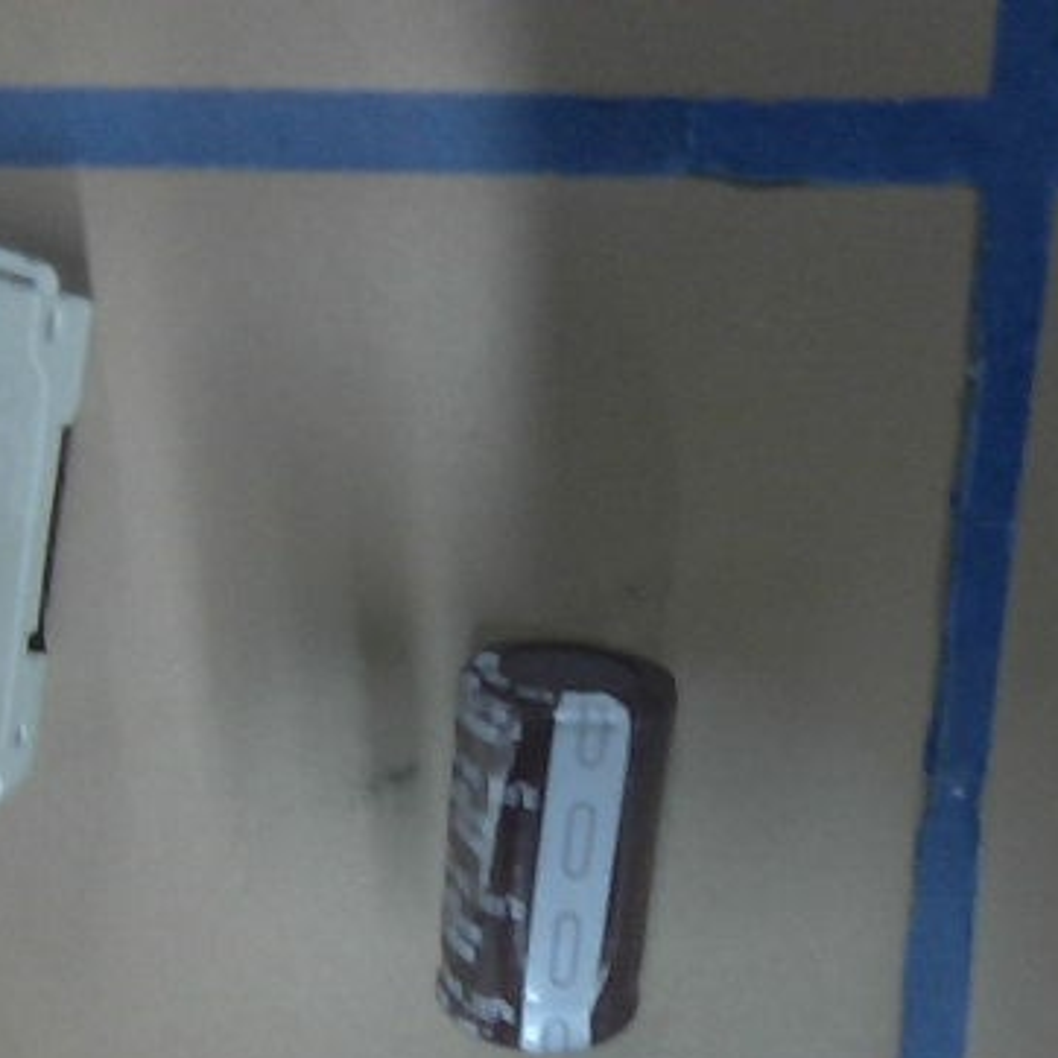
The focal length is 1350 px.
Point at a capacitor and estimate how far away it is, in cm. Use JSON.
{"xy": [565, 729], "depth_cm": 17.2}
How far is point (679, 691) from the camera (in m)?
0.20
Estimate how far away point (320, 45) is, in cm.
17.4
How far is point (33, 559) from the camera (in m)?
0.19
